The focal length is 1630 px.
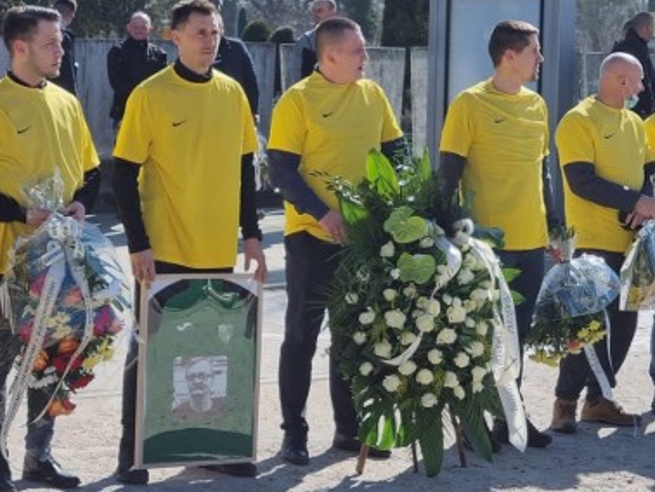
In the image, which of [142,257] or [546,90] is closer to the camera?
[142,257]

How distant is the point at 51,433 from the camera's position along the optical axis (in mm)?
7006

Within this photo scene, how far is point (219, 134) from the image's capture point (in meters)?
7.02

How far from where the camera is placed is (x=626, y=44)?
14.3 meters

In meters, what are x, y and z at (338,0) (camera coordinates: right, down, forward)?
(0.40, -8.85, 58.93)

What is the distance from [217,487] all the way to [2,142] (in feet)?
5.74

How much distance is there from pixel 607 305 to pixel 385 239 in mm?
1652

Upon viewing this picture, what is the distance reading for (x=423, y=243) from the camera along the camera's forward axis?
6975 millimetres

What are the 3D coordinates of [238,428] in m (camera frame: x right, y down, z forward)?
(-0.39, 0.81, 7.20)

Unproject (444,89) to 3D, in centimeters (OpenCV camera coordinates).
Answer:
(99, -133, 1390)

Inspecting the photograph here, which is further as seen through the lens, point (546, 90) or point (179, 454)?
point (546, 90)

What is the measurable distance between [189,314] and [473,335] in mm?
1228

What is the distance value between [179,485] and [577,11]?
25.6 feet

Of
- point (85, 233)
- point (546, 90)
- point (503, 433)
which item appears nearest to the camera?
point (85, 233)

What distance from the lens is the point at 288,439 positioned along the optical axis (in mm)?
7501

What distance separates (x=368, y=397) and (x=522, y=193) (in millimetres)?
1324

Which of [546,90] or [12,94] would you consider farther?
[546,90]

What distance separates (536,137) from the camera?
307 inches

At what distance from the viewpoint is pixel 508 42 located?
7.70 m

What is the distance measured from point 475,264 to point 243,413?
1.22 metres

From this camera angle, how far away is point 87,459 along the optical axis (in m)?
7.43

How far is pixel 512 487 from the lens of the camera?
719 cm

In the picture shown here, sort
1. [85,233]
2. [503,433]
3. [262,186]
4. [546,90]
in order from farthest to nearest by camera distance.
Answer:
1. [262,186]
2. [546,90]
3. [503,433]
4. [85,233]
